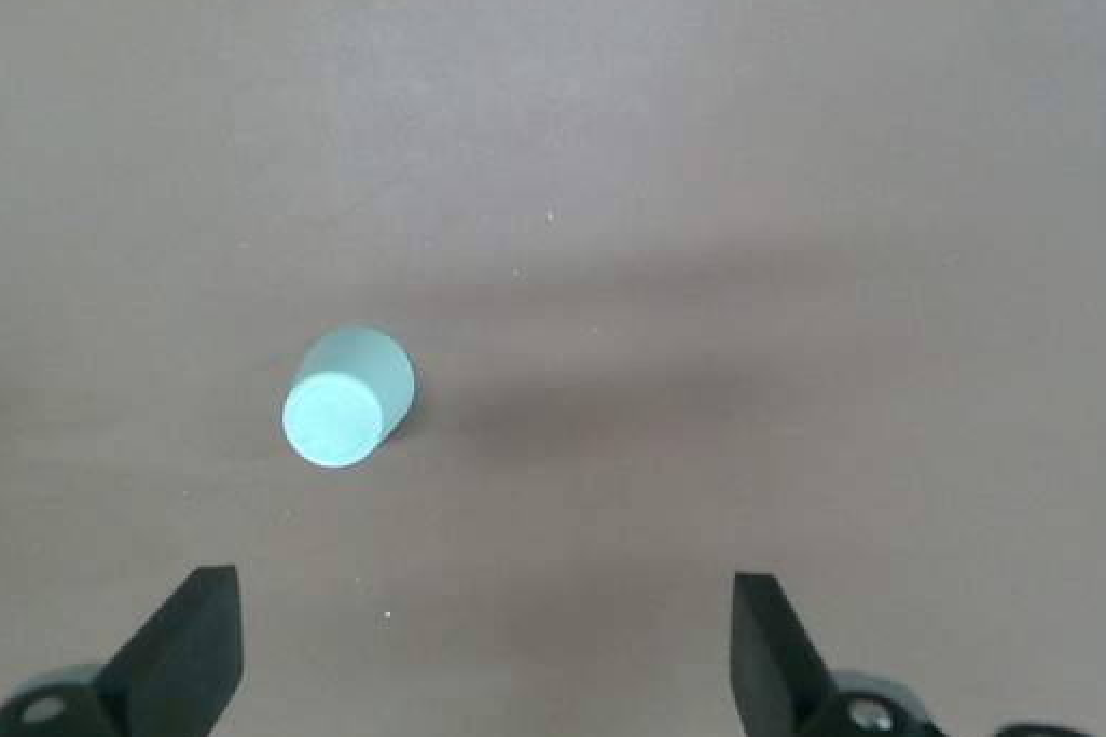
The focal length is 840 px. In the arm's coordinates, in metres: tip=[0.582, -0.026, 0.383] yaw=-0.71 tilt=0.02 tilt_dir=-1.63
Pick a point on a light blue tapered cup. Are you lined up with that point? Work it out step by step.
Light blue tapered cup: at (352, 393)
Where the gripper would land: (522, 302)
Error right in the picture ~ -0.094 m
Error up in the picture ~ -0.038 m
Picture right, in the arm's axes = (cos(yaw), sin(yaw)) = (cos(-0.71), sin(-0.71)) = (0.758, -0.652)
Picture up, in the arm's axes = (-sin(yaw), cos(yaw)) = (0.652, 0.758)
Move = error right * picture right + error up * picture up = -0.094 * (0.758, -0.652) + (-0.038) * (0.652, 0.758) = (-0.096, 0.032) m
New position = tip + move = (0.582, -0.026) + (-0.096, 0.032) = (0.486, 0.006) m
Length of the move = sqrt((-0.096)**2 + 0.032**2) = 0.101 m
Lined up (within 0.02 m)? 0.101 >= 0.02, so no
